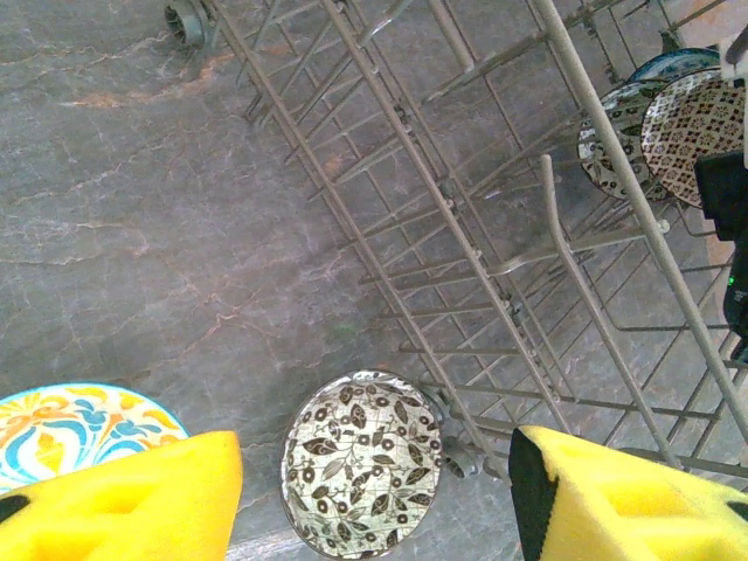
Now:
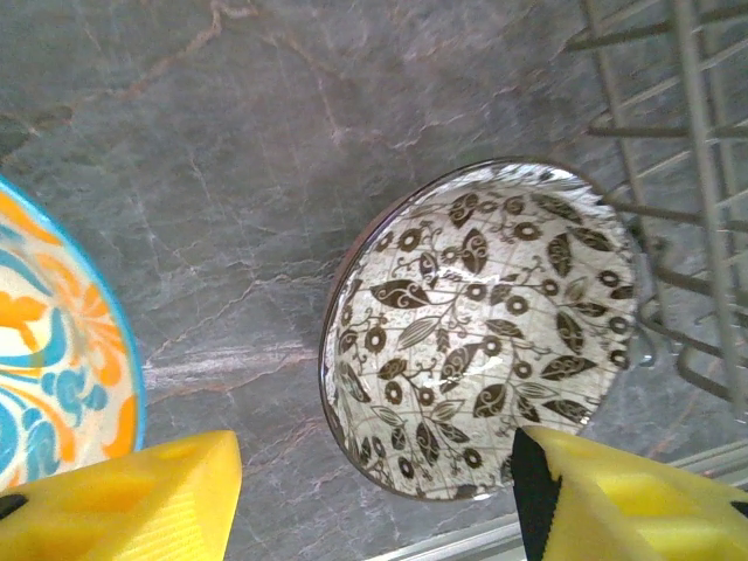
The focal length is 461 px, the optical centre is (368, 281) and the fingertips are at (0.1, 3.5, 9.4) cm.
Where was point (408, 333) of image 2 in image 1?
[327, 470]
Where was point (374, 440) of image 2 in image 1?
[311, 527]
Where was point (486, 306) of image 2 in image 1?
[371, 448]
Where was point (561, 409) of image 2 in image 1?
[417, 499]
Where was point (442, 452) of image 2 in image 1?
[353, 536]
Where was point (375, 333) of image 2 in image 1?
[307, 471]
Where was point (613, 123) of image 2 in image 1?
[411, 344]
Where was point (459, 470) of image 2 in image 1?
[363, 544]
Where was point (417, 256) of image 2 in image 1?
[327, 423]
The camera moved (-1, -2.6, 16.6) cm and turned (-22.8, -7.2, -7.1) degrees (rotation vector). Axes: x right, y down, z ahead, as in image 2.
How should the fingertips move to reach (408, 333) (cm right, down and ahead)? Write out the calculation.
Match in image 1: (327, 470)
Lens distortion: small
Corrected for the turn = (327, 470) rotated by (22.8, 7.2, 7.1) degrees = (376, 274)
Shift in y = 274 − 333 = -59 px
Pixels from centre = 274 − 281 = -7 px
Depth = (focal length × move down − pixels from centre × move ahead) ÷ shift = (461 × (-2.6) − (-7) × 16.6) ÷ (-59) = (-1198.6 − (-116.2)) ÷ (-59) = -1082.4 ÷ (-59) = 18.3 cm
Right of the camera = (x − centre x) × depth ÷ focal length = (408 − 368) × 18.3 ÷ 461 = 1.6 cm
Down from the camera = (y − centre y) × depth ÷ focal length = (333 − 281) × 18.3 ÷ 461 = 2.1 cm
From the fingertips = (right, down, depth) − fingertips = (1.6, 2.1, 18.3) − (0.1, 3.5, 9.4) = (1.5, -1.4, 8.9) cm
Between the fingers? no
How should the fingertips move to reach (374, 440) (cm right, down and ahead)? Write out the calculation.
Match in image 1: (311, 527)
Lens distortion: small
Corrected for the turn = (311, 527) rotated by (22.8, 7.2, 7.1) degrees = (357, 318)
Shift in y = 318 − 440 = -122 px
Pixels from centre = 318 − 281 = 37 px
Depth = (focal length × move down − pixels from centre × move ahead) ÷ shift = (461 × (-2.6) − 37 × 16.6) ÷ (-122) = (-1198.6 − 614.2) ÷ (-122) = -1812.8 ÷ (-122) = 14.9 cm
Right of the camera = (x − centre x) × depth ÷ focal length = (374 − 368) × 14.9 ÷ 461 = 0.2 cm
Down from the camera = (y − centre y) × depth ÷ focal length = (440 − 281) × 14.9 ÷ 461 = 5.1 cm
From the fingertips = (right, down, depth) − fingertips = (0.2, 5.1, 14.9) − (0.1, 3.5, 9.4) = (0.1, 1.6, 5.5) cm
Between the fingers? no
